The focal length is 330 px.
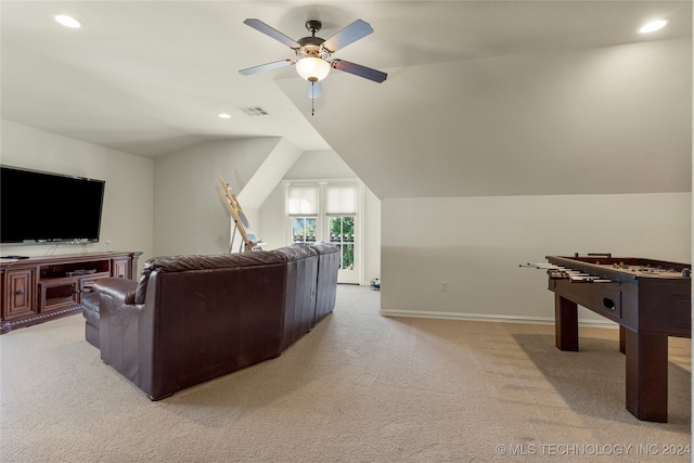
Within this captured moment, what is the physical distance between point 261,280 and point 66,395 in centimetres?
144

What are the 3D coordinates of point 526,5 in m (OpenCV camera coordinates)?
(1.17, -1.47, 2.13)

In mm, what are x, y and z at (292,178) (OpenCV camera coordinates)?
(-1127, -1093, 6742)

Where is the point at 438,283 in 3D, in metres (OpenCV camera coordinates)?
(1.17, 0.66, 4.17)

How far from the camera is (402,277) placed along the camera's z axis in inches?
168

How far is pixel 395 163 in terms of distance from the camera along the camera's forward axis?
3900 mm

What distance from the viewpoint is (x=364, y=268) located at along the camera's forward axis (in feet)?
21.1

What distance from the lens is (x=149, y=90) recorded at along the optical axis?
3598 millimetres

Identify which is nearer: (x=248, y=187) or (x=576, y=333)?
(x=576, y=333)

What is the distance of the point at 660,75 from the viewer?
2701 mm

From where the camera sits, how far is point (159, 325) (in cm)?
209

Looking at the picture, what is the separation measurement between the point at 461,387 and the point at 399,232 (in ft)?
7.40

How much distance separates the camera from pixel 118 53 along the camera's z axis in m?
2.83

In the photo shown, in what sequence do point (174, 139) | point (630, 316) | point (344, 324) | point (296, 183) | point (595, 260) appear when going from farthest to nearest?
point (296, 183)
point (174, 139)
point (344, 324)
point (595, 260)
point (630, 316)

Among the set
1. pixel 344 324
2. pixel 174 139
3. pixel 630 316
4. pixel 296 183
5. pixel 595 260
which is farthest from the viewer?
pixel 296 183

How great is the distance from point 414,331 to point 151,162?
5.51 meters

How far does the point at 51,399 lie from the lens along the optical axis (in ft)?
6.97

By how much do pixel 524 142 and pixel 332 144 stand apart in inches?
82.0

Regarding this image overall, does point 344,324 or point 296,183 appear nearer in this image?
point 344,324

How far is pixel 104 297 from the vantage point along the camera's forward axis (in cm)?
248

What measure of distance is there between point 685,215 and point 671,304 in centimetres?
260

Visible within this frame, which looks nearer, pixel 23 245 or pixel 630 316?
pixel 630 316

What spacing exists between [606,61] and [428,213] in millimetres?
2195
